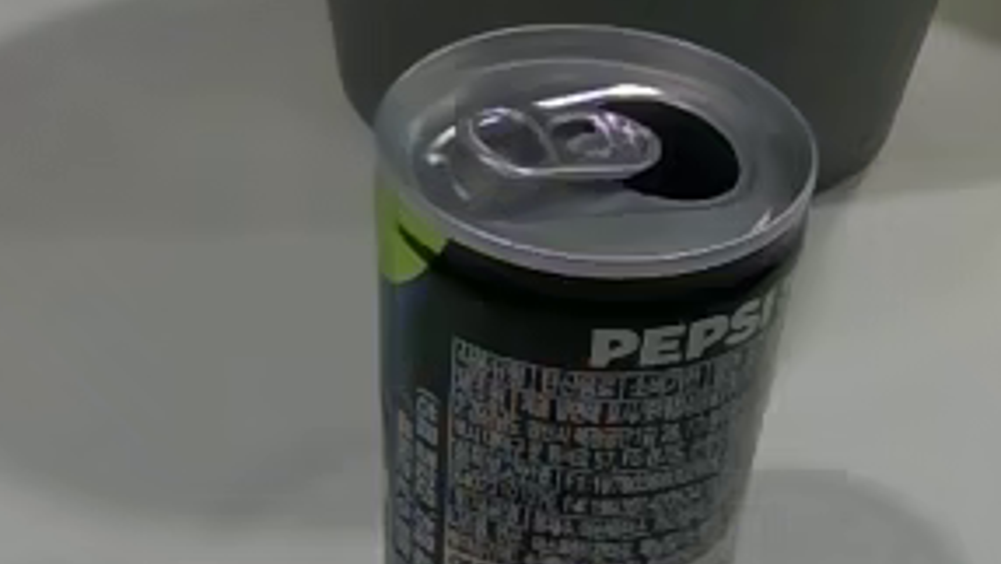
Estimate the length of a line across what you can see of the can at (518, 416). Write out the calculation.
True size ≈ 4.7 cm
Edges: (386, 416), (761, 416)
Apparent size = 761 − 386 = 375 px
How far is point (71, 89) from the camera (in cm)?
35.1
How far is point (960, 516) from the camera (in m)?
0.258
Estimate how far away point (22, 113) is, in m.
0.341
